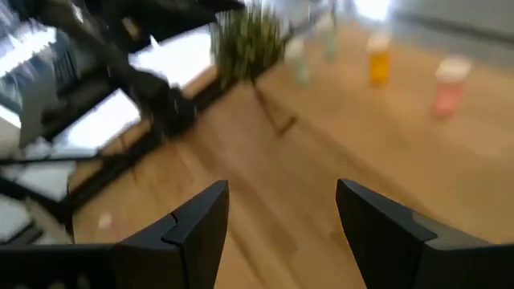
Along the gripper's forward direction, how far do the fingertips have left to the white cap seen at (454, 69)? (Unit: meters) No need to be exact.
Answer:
0.17
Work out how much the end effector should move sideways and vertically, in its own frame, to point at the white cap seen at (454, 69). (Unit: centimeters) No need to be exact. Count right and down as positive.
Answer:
18, -4
